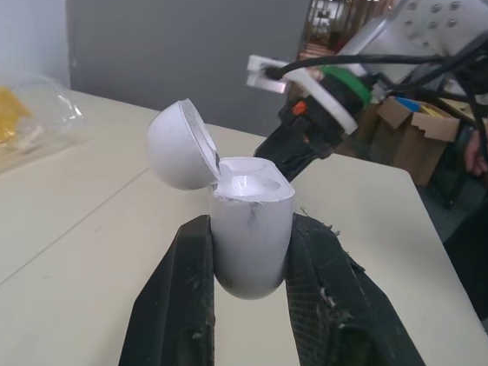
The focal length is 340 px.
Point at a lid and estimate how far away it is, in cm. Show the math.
Location: (183, 156)
Opposite edges: (162, 112), (198, 188)
Apparent size = sqrt((198 - 162)^2 + (188 - 112)^2) = 84 px
Physical size ≈ 2.0 cm
Distance from the camera = focal length * physical size / apparent size = 340 * 2.0 / 84 = 8.1 cm
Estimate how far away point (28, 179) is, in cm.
39.6
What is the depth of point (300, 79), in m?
0.276
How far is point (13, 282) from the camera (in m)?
0.265
